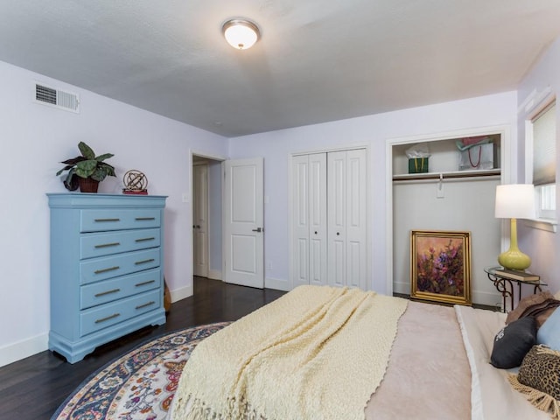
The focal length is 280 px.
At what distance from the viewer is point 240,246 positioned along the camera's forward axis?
4.63 metres

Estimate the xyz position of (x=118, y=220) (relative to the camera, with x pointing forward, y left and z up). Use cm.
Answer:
(266, 152, -10)

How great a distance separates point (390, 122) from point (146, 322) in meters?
3.63

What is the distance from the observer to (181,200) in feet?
12.9

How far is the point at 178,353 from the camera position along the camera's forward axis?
2377 millimetres

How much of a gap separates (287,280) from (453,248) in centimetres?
229

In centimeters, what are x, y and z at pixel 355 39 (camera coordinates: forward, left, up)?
(201, -54, 121)

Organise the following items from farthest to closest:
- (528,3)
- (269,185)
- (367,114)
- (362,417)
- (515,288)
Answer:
(269,185), (367,114), (515,288), (528,3), (362,417)

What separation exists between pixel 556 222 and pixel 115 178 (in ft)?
13.1

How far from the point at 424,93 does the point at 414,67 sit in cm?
66

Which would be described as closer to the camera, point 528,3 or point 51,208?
point 528,3

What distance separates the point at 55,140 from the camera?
2.62m

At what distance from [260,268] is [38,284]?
8.78 ft

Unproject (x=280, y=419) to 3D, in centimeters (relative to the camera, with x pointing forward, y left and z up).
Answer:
(104, 0, -77)

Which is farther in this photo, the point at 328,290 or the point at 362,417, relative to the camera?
the point at 328,290

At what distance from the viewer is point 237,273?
15.3 ft

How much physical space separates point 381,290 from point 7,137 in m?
4.13

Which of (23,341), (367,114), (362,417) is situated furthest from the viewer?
(367,114)

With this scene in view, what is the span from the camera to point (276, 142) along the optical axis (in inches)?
172

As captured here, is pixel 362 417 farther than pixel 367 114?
No

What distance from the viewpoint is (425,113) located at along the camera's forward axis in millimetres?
3375

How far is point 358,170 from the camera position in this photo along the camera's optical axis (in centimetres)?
380

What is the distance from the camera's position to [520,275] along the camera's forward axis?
7.68 feet
